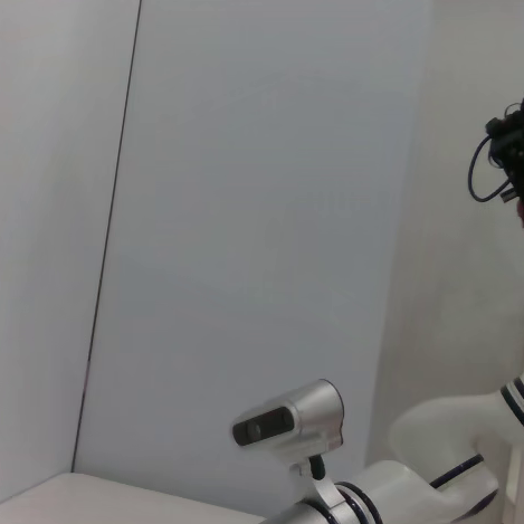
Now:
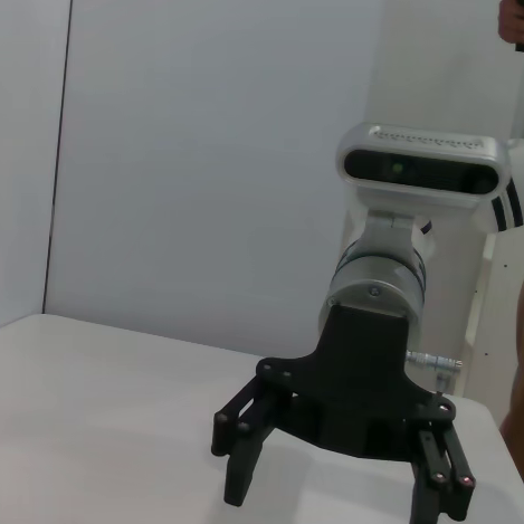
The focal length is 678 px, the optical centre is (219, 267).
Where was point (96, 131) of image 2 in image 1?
[133, 292]
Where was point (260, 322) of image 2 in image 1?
[292, 485]
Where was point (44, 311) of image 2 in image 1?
[73, 468]
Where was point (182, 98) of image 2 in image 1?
[216, 262]
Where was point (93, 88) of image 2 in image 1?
[132, 253]
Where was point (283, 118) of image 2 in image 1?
[312, 282]
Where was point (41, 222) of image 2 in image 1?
[76, 380]
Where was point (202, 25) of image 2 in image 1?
[236, 196]
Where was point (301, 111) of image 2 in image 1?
[329, 274]
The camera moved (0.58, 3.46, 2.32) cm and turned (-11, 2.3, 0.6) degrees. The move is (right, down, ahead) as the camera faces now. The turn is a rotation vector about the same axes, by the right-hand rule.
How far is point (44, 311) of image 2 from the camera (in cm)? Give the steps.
Same point in image 1: (73, 468)
Lens distortion: small
Without the rotation = (73, 468) rotated by (11, -2.3, -0.6) degrees = (52, 335)
Shift in y = 335 - 311 = 24 px
Pixels from centre = 335 - 267 = 68 px
Depth = (focal length * move down - pixels from centre * move ahead) / shift = (678 * 3.46 - 68 * 2.32) / 24 = (2345.88 - 157.76) / 24 = 2188.12 / 24 = 91.2 cm
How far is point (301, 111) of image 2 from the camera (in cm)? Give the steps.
Same point in image 1: (329, 274)
Lens distortion: small
Without the rotation = (329, 274) rotated by (11, -2.3, -0.6) degrees = (302, 142)
Shift in y = 142 - 111 = 31 px
Pixels from centre = 142 - 267 = -125 px
Depth = (focal length * move down - pixels from centre * move ahead) / shift = (678 * 3.46 - (-125) * 2.32) / 31 = (2345.88 - (-290)) / 31 = 2635.88 / 31 = 85.0 cm
